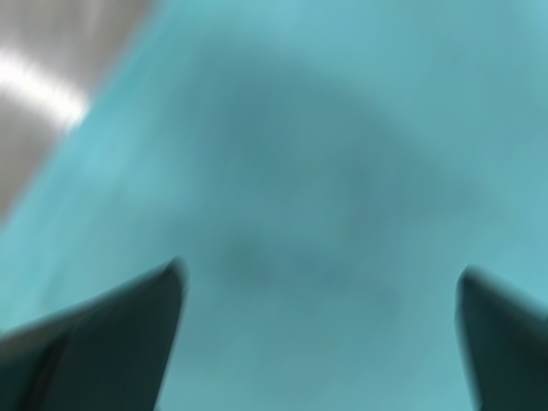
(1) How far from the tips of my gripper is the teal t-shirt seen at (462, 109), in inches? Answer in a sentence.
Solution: From the fingertips, the distance to the teal t-shirt seen at (462, 109) comes to 4.4 in.
